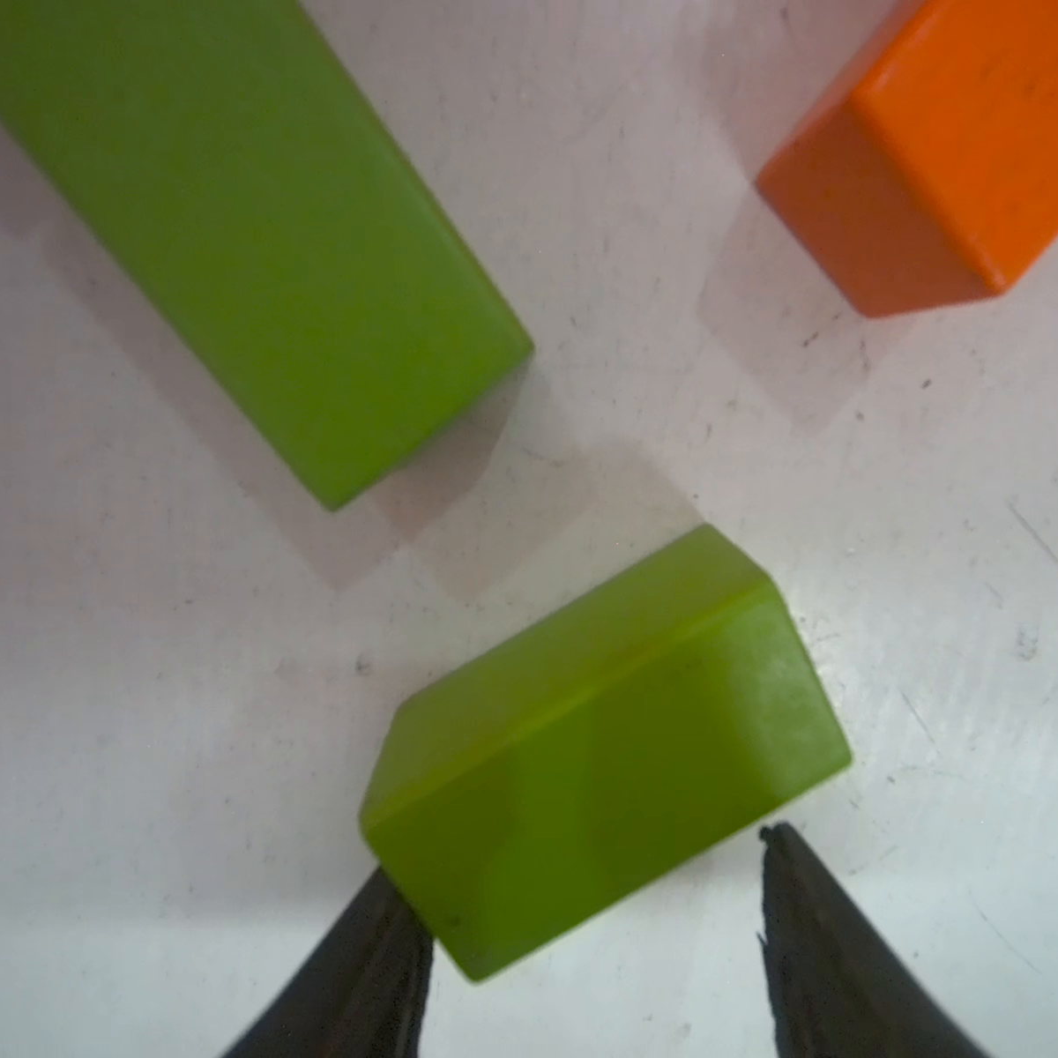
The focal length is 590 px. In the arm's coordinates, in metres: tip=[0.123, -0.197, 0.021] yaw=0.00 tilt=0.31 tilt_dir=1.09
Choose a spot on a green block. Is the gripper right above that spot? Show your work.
Green block: at (194, 119)
Spot straight below the gripper: (592, 854)
Offset right in the image: about -0.041 m
Offset up in the image: about 0.093 m
Image right, in the arm's axes = (cos(yaw), sin(yaw)) = (cos(0.00), sin(0.00)) = (1.000, 0.000)
Image up, in the arm's axes = (-sin(yaw), cos(yaw)) = (0.000, 1.000)
Move = offset right * image right + offset up * image up = -0.041 * (1.000, 0.000) + 0.093 * (0.000, 1.000) = (-0.041, 0.093) m
Target = tip + move = (0.123, -0.197) + (-0.041, 0.093) = (0.082, -0.104) m
Distance to move = sqrt((-0.041)^2 + 0.093^2) = 0.102 m
Lined up (within 0.02 m)? 0.102 >= 0.02, so no
